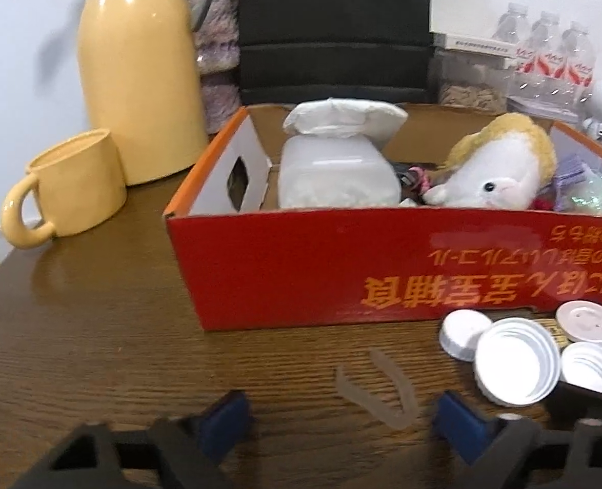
Q: Tell me the depth offset from the red cardboard box at (343,265) to the spot at (412,182). [m] Reply in plain English.
A: The range offset of the spot at (412,182) beyond the red cardboard box at (343,265) is 0.097 m.
Q: Tell me the depth offset from the spot at (294,202) to the yellow thermos at (138,65). [m] Reply in plain English.
A: The range offset of the yellow thermos at (138,65) beyond the spot at (294,202) is 0.136 m.
Q: Tell me the depth offset from the spot at (499,309) to the yellow mug at (71,189). [m] Reply in plain English.
A: The range offset of the yellow mug at (71,189) beyond the spot at (499,309) is 0.113 m.
Q: Tell me the depth offset from the spot at (349,362) to the black chair at (334,14). [m] Reply in plain English.
A: The range offset of the black chair at (334,14) beyond the spot at (349,362) is 0.267 m.
Q: Tell me the depth offset from the spot at (432,431) to the spot at (105,255). [m] Reply in plain English.
A: The range offset of the spot at (105,255) beyond the spot at (432,431) is 0.146 m.
